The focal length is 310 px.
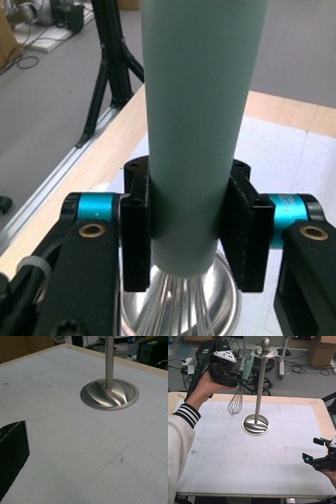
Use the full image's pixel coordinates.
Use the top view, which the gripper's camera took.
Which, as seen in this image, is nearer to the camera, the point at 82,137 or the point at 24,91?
the point at 82,137

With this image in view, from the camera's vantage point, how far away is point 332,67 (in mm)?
1749

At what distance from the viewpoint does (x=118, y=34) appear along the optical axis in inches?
47.07

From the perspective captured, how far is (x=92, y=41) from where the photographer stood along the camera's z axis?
79.87 inches

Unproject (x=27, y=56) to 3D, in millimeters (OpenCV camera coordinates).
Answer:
(-916, -732, 1949)

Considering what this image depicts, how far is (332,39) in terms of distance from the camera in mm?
1946

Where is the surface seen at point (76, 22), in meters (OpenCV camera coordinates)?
(-0.609, -0.977, 2.013)

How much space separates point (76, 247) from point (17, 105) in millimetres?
1788

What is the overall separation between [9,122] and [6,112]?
0.090 meters

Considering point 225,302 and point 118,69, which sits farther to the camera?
point 118,69

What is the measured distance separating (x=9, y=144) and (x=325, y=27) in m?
2.060

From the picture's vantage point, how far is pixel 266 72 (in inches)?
68.72

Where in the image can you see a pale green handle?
(198, 126)

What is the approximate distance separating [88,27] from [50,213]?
6.724 feet

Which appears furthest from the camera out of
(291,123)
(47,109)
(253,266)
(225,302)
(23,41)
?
(23,41)

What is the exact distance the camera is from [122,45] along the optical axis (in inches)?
48.91

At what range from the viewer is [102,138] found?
1.791 feet

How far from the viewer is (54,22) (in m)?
2.054
